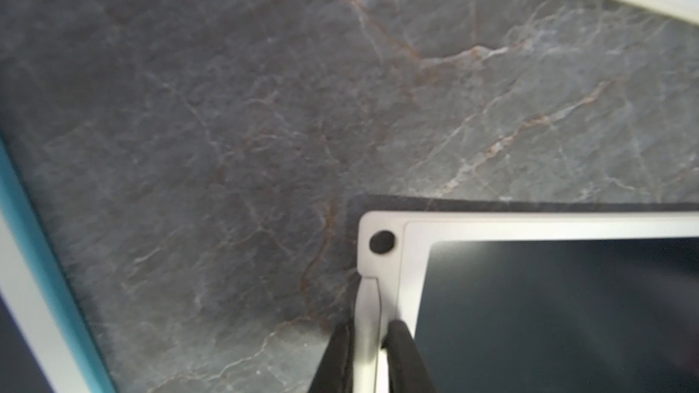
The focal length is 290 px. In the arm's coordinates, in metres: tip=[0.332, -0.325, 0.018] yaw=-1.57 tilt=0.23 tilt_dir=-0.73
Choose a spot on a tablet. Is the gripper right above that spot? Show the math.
Tablet: pixel (550, 365)
Spot straight below the gripper: (361, 337)
Offset right in the picture ≈ 0.073 m
Offset up in the picture ≈ -0.022 m
Picture right, in the arm's axes = (cos(yaw), sin(yaw)) = (cos(-1.57), sin(-1.57)) = (0.001, -1.000)
Picture up, in the arm's axes = (-sin(yaw), cos(yaw)) = (1.000, 0.001)
Move = offset right * picture right + offset up * picture up = 0.073 * (0.001, -1.000) + (-0.022) * (1.000, 0.001) = (-0.022, -0.073) m
Goal = tip + move = (0.332, -0.325) + (-0.022, -0.073) = (0.310, -0.398) m
Length of the move = sqrt((-0.022)^2 + (-0.073)^2) = 0.076 m
Lined up (within 0.02 m)? 0.076 >= 0.02, so no
